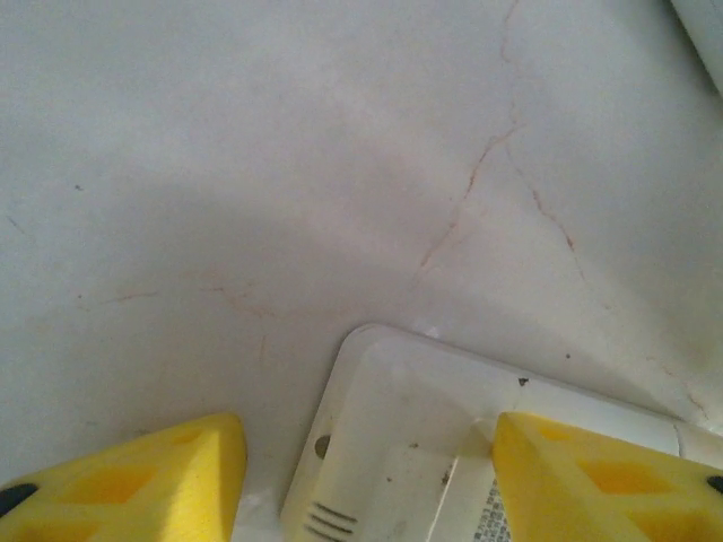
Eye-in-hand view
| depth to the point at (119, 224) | 8 centimetres. |
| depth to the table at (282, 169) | 9 centimetres. |
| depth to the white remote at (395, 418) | 9 centimetres. |
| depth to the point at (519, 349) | 11 centimetres. |
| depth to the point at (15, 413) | 8 centimetres. |
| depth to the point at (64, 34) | 8 centimetres. |
